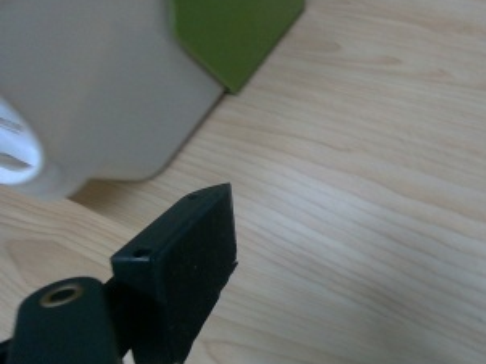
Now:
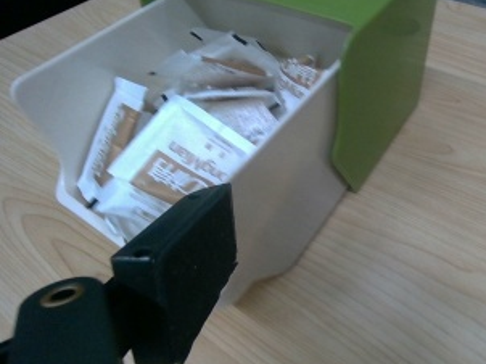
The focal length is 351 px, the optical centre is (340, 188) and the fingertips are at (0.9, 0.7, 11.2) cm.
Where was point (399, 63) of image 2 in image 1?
out of view
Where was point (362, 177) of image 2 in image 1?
[242, 79]
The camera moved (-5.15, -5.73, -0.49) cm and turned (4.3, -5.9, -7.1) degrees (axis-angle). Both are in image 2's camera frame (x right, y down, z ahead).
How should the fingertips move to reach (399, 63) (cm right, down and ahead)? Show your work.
Match in image 1: out of view, so can't triangulate
Estimated depth ≈ 23.0 cm
Right of the camera = (x - centre x) × depth / focal length = (399 - 340) × 23.0 / 351 = 3.9 cm
Down from the camera = (y - centre y) × depth / focal length = (63 - 188) × 23.0 / 351 = -8.2 cm
From the fingertips = (right, down, depth) - fingertips = (3.9, -8.2, 23.0) - (0.9, 0.7, 11.2) = (3.0, -8.9, 11.8) cm
Would closing now pinch that exact spot? no
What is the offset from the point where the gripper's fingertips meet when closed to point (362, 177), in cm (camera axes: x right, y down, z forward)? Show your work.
Match in image 1: (242, 79)
Lens distortion: small
With the camera's turn undone = (242, 79) rotated by (-4.3, 5.9, 7.1) degrees = (293, 101)
Disparity in y = 101 - 177 = -76 px
Pixels from centre = 101 - 188 = -87 px
Depth = (focal length × move down - pixels from centre × move ahead) / disparity = (351 × (-5.73) - (-87) × (-0.49)) / (-76) = (-2011.23 - 42.63) / (-76) = -2053.86 / (-76) = 27.0 cm
Right of the camera = (x - centre x) × depth / focal length = (362 - 340) × 27.0 / 351 = 1.7 cm
Down from the camera = (y - centre y) × depth / focal length = (177 - 188) × 27.0 / 351 = -0.8 cm
From the fingertips = (right, down, depth) - fingertips = (1.7, -0.8, 27.0) - (0.9, 0.7, 11.2) = (0.8, -1.5, 15.8) cm
Would closing now pinch that exact spot? no
